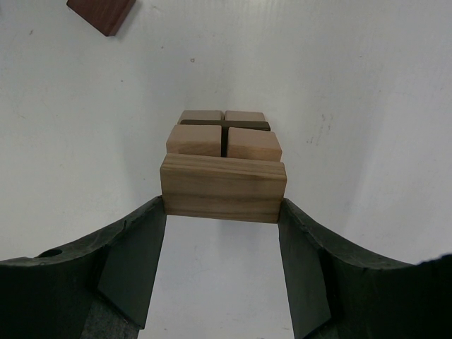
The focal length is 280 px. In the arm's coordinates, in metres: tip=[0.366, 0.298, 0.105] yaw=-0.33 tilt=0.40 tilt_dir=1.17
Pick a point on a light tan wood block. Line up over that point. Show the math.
Light tan wood block: at (228, 188)
Where the gripper would land: (221, 202)
Gap right in the image ≈ 0.004 m
Gap up in the image ≈ 0.012 m
Image right, in the arm's axes = (cos(yaw), sin(yaw)) = (cos(-0.33), sin(-0.33)) = (0.946, -0.324)
Image up, in the arm's axes = (-sin(yaw), cos(yaw)) = (0.324, 0.946)
Move = gap right × image right + gap up × image up = 0.004 × (0.946, -0.324) + 0.012 × (0.324, 0.946) = (0.008, 0.010) m
Goal = tip + move = (0.366, 0.298) + (0.008, 0.010) = (0.374, 0.308) m
Distance to move = √(0.008² + 0.010²) = 0.013 m
Lined up already (within 0.02 m)? 0.013 < 0.02, so yes
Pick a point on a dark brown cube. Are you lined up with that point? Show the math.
Dark brown cube: at (106, 14)
Where the gripper would land: (221, 202)
Gap right in the image ≈ -0.072 m
Gap up in the image ≈ 0.092 m
Image right, in the arm's axes = (cos(yaw), sin(yaw)) = (cos(-0.33), sin(-0.33)) = (0.946, -0.324)
Image up, in the arm's axes = (-sin(yaw), cos(yaw)) = (0.324, 0.946)
Move = gap right × image right + gap up × image up = -0.072 × (0.946, -0.324) + 0.092 × (0.324, 0.946) = (-0.038, 0.110) m
Goal = tip + move = (0.366, 0.298) + (-0.038, 0.110) = (0.328, 0.408) m
Distance to move = √((-0.038)² + 0.110²) = 0.116 m
Lined up (within 0.02 m)? 0.116 ≥ 0.02, so no
